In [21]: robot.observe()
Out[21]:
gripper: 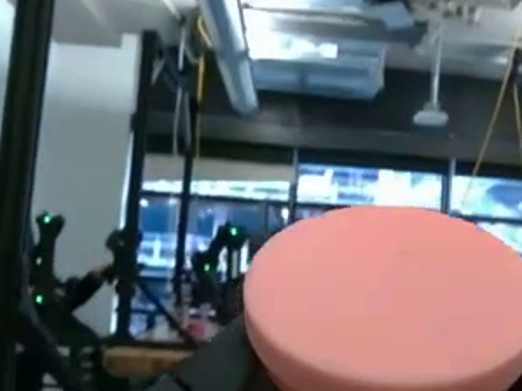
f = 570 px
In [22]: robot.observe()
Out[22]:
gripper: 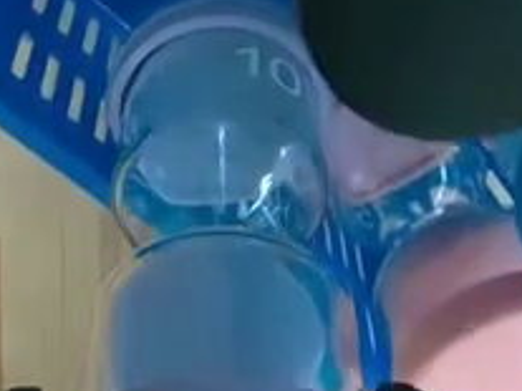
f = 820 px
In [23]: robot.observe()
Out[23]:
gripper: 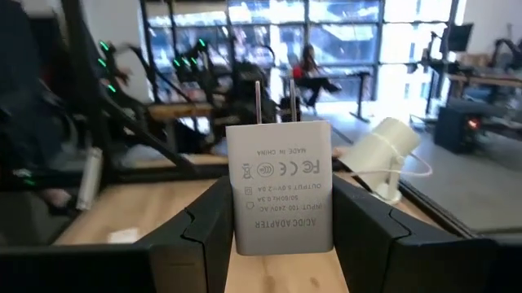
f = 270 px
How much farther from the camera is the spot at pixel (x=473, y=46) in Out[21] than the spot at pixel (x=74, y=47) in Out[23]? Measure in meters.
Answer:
3.65
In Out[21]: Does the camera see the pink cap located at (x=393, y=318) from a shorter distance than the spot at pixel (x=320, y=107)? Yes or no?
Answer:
Yes
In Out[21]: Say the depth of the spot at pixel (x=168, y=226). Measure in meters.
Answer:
4.25
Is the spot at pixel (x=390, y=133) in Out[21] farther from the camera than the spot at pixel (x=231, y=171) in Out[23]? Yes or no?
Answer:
Yes
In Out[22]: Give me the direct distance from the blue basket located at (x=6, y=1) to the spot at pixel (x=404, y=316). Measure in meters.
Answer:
0.09
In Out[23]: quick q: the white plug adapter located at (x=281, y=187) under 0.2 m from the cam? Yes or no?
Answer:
Yes
